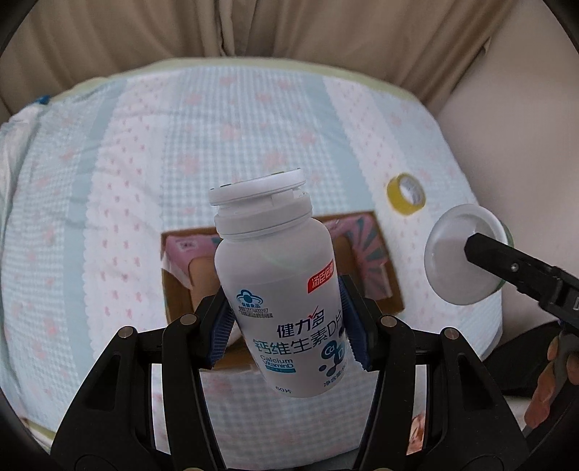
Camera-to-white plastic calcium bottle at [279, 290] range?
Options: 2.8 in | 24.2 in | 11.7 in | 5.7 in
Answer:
2.8 in
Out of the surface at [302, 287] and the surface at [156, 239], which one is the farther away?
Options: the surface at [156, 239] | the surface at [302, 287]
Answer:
the surface at [156, 239]
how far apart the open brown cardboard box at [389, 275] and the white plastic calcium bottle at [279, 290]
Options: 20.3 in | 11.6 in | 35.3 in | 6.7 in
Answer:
11.6 in
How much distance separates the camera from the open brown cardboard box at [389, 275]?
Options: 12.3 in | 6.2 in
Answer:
12.3 in
